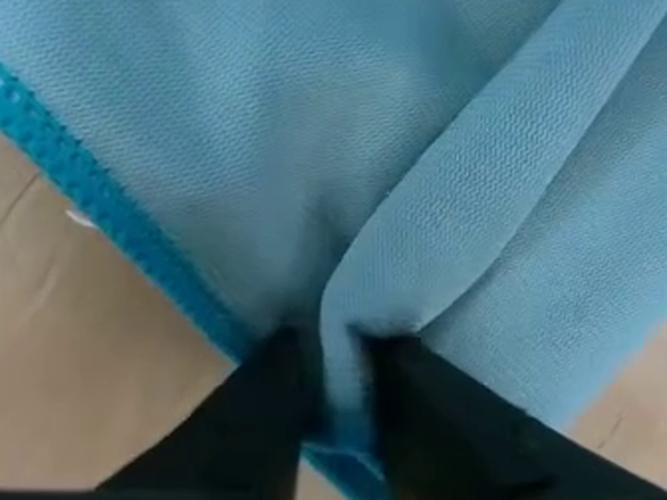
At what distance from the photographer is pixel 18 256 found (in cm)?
9.2

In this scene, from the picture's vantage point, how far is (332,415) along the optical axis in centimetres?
10.2

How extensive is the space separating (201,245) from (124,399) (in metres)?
0.028

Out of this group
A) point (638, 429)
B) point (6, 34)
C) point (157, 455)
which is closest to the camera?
point (157, 455)

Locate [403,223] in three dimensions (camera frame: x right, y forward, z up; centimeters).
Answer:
(1.1, 10.7, 0.4)

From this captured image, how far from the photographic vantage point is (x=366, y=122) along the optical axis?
0.109m

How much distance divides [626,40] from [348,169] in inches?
2.19

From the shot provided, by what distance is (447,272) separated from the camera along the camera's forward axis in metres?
0.110

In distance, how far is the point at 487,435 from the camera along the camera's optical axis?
2.67 inches

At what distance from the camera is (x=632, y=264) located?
12.6 centimetres

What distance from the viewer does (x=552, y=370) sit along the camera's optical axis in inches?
4.82

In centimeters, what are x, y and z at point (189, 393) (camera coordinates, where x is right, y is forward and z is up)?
(-2.4, 10.4, -2.4)

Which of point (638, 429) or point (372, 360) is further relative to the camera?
point (638, 429)

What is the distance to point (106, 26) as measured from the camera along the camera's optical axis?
93mm

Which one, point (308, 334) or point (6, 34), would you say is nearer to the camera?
point (6, 34)

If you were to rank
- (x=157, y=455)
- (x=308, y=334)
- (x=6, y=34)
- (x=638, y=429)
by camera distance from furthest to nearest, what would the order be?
(x=638, y=429) > (x=308, y=334) > (x=6, y=34) > (x=157, y=455)

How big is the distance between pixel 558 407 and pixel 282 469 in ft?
0.222

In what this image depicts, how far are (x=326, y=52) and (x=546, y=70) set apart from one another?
39 mm

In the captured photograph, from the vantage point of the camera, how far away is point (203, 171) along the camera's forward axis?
0.100 metres

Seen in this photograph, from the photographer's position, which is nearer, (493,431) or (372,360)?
(493,431)

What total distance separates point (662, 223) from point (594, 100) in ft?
0.093

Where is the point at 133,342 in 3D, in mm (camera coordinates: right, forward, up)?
(-32, 99, -15)

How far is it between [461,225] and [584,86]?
0.111 feet
